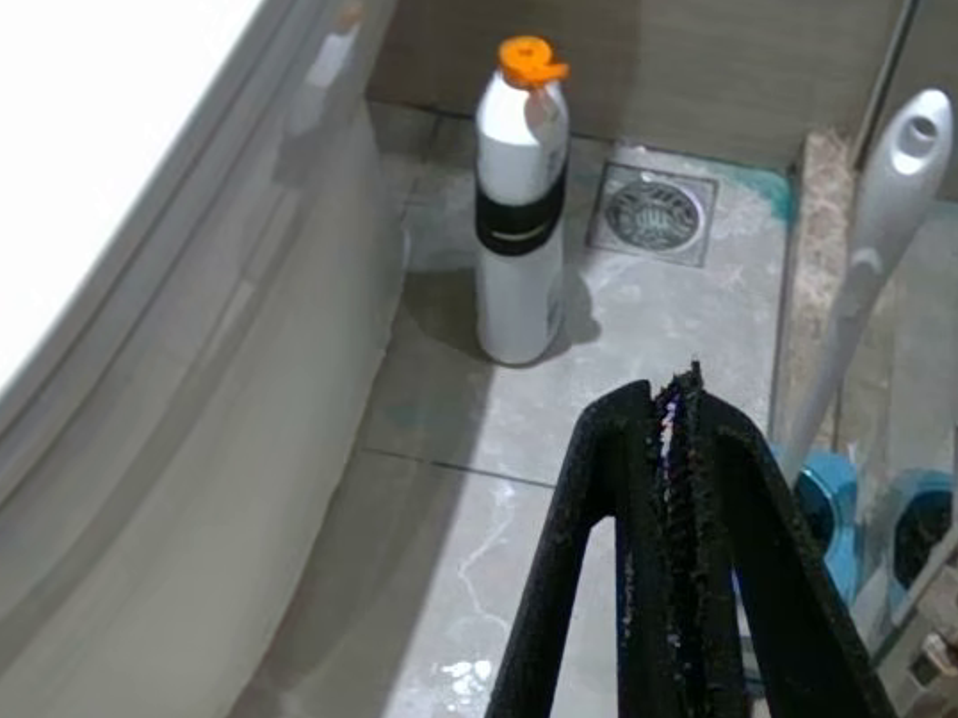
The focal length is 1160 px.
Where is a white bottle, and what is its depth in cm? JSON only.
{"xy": [522, 106], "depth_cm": 69.7}
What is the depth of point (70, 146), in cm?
39.0
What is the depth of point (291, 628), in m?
0.78
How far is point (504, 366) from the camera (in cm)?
90.2
